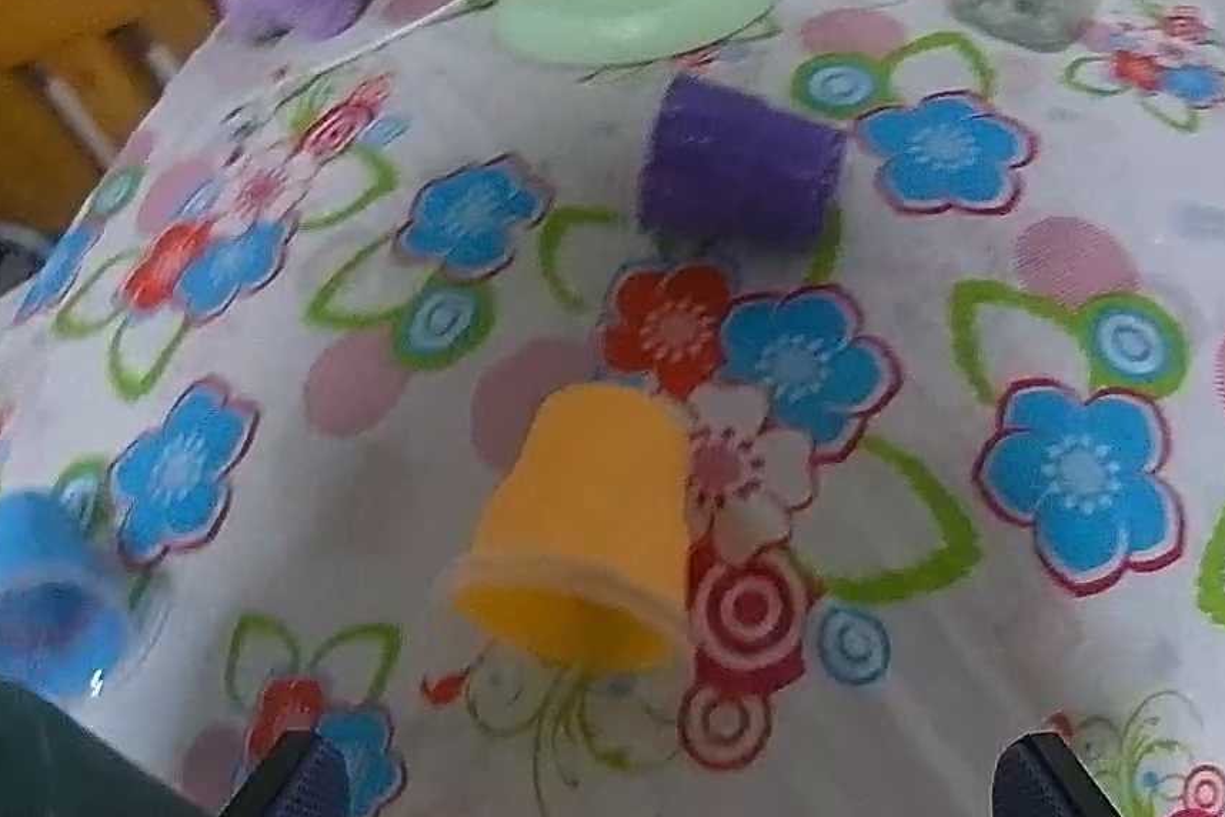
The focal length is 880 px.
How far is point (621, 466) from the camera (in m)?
0.251
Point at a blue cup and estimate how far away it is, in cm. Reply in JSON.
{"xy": [34, 592], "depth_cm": 28.9}
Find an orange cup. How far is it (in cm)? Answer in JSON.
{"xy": [577, 527], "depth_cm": 23.3}
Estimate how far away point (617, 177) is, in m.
0.389
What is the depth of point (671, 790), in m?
0.262
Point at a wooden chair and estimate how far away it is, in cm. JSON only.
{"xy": [20, 77], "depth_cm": 63.6}
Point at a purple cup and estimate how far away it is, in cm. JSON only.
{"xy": [741, 170], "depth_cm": 31.0}
